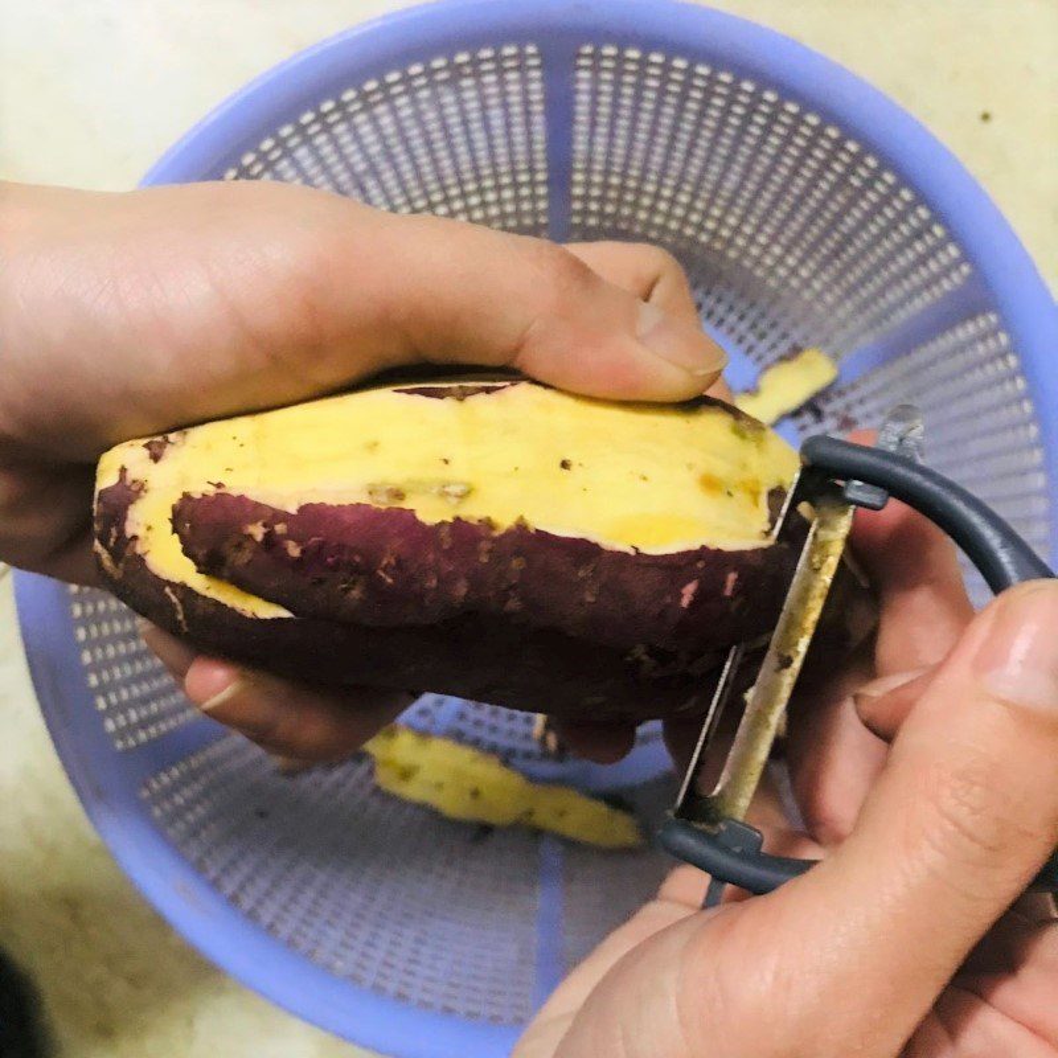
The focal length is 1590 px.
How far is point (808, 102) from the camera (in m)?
0.342
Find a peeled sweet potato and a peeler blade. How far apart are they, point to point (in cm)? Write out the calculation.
Peeled sweet potato: at (460, 544), depth ≈ 25.3 cm
Peeler blade: at (786, 635), depth ≈ 27.2 cm
Gap in the image plane ≈ 5.7 cm
Depth gap = 27.2 − 25.3 = 1.9 cm
Straight-line distance = √(gap in the image plane² + depth gap²) = √(5.7² + 1.9²) = 6.0 cm
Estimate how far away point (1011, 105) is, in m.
0.412
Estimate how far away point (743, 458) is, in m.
0.276
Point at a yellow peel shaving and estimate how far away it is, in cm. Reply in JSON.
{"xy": [491, 790], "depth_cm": 40.3}
